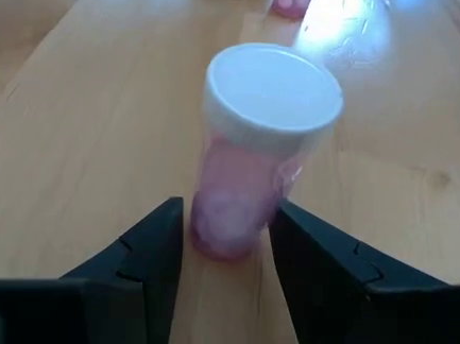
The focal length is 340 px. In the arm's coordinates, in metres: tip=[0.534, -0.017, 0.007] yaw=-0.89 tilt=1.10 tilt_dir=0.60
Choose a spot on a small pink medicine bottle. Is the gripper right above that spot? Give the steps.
Small pink medicine bottle: at (262, 153)
Where the gripper would land: (227, 215)
Gap right in the image ~ -0.003 m
Gap up in the image ~ -0.013 m, after correcting for the viewing angle (in raw pixels, the point is above the landing spot)
Image right, in the arm's axes = (cos(yaw), sin(yaw)) = (cos(-0.89), sin(-0.89)) = (0.629, -0.777)
Image up, in the arm's axes = (-sin(yaw), cos(yaw)) = (0.777, 0.629)
Move = gap right * image right + gap up * image up = -0.003 * (0.629, -0.777) + (-0.013) * (0.777, 0.629) = (-0.012, -0.006) m
Goal = tip + move = (0.534, -0.017) + (-0.012, -0.006) = (0.522, -0.023) m
Distance to move = sqrt((-0.012)**2 + (-0.006)**2) = 0.013 m
Lined up (within 0.02 m)? 0.013 < 0.02, so yes
